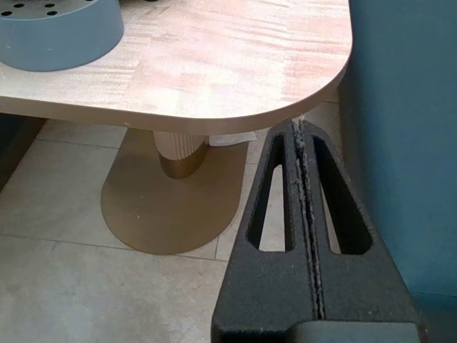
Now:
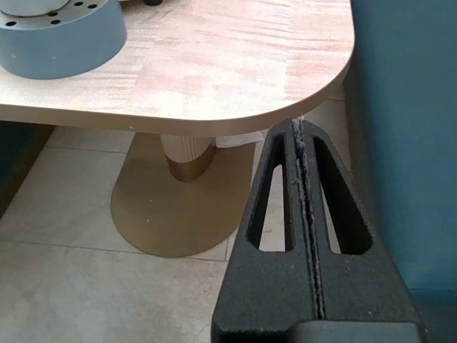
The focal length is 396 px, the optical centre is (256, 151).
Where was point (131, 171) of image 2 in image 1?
[123, 167]
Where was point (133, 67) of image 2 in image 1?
[130, 62]
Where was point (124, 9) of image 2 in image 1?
[122, 4]
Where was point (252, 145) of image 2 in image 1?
[245, 144]
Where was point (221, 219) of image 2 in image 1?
[212, 218]
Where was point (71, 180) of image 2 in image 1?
[61, 175]
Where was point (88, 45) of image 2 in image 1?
[84, 39]
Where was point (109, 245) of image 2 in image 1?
[98, 241]
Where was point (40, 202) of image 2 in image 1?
[29, 195]
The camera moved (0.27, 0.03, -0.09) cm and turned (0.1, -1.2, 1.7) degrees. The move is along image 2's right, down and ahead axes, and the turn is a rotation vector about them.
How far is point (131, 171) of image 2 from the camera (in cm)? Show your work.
Match in image 1: (123, 167)
Lens distortion: small
With the camera's turn undone = (123, 167) rotated by (-0.1, 1.2, -1.7) degrees = (133, 171)
Shift in x = 133 - 131 = 2 px, too small to triangulate
Depth by eye ≈ 119.2 cm
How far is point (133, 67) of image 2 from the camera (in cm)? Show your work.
Match in image 1: (130, 62)
Lens distortion: small
With the camera's turn undone = (130, 62) rotated by (-0.1, 1.2, -1.7) degrees = (137, 67)
Shift in x = 137 - 133 = 4 px, too small to triangulate
Depth by eye ≈ 36.4 cm
